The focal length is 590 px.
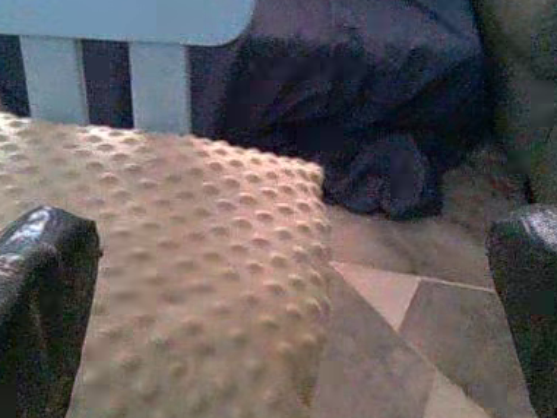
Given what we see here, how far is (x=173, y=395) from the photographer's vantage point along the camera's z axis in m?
0.294

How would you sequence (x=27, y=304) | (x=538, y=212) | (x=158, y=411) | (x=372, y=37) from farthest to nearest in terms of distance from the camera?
(x=372, y=37) → (x=158, y=411) → (x=538, y=212) → (x=27, y=304)

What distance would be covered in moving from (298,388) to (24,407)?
0.803 feet

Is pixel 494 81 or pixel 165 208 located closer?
pixel 165 208

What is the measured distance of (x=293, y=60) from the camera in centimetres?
88.5

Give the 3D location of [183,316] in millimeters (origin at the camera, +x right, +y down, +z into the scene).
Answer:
(-50, 56, 312)

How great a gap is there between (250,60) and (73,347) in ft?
2.716

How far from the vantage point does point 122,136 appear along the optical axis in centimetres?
43.3

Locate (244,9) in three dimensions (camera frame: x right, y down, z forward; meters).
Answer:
(-0.024, -0.141, 0.415)

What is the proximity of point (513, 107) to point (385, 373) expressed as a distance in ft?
1.426

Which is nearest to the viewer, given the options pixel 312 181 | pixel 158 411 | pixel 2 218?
pixel 158 411

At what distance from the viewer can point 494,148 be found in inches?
40.21

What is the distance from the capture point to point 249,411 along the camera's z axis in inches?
11.58

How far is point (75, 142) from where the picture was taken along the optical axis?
420mm

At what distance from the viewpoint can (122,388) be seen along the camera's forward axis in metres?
0.294

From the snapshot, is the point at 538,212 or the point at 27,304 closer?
the point at 27,304

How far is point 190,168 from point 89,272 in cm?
31.0

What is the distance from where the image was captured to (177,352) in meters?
0.301

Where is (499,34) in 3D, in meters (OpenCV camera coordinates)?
(0.322, -0.256, 0.876)

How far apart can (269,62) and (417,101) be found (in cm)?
23.5

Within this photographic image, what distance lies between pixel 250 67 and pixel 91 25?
1.559 ft

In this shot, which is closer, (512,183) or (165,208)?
(165,208)

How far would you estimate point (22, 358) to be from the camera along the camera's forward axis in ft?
0.230
